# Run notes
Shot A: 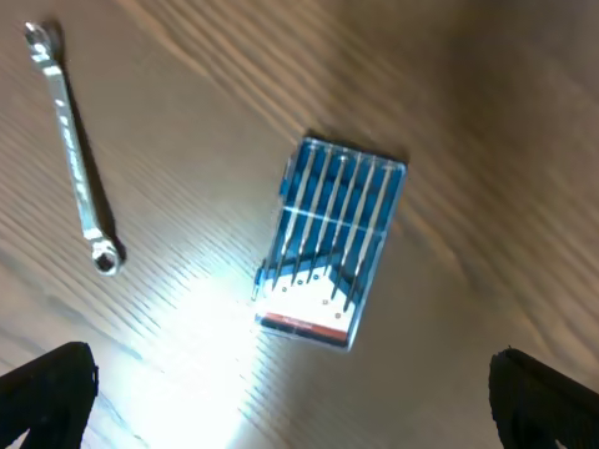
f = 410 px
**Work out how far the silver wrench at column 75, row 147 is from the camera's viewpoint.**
~10.5 inches

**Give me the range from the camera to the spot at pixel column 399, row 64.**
~10.2 inches

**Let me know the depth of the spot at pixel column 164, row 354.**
~11.6 inches

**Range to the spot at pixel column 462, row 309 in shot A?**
~11.2 inches

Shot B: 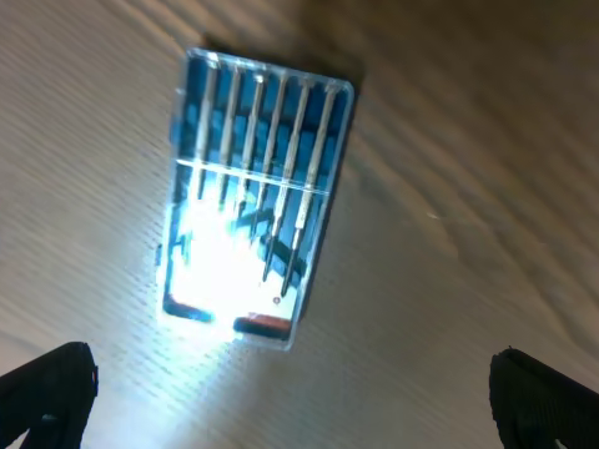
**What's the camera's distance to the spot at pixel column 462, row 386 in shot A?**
~11.5 inches

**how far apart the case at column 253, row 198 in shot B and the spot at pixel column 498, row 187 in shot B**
~4.4 inches

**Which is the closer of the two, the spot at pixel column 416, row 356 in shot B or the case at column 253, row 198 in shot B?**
The case at column 253, row 198 in shot B

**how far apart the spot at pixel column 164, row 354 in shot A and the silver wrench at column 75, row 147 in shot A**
~6.2 inches

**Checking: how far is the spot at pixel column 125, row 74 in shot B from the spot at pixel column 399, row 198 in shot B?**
~5.3 inches

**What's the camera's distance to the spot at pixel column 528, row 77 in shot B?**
~6.6 inches

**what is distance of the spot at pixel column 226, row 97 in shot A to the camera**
~10.5 inches

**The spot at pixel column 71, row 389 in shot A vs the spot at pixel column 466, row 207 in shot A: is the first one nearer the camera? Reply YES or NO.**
YES

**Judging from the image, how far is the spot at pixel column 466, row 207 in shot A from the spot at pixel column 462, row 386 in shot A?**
~5.1 inches

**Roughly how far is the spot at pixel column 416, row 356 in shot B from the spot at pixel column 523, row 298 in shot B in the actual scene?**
~2.4 inches

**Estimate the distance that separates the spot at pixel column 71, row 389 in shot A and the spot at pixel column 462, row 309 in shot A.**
~10.1 inches

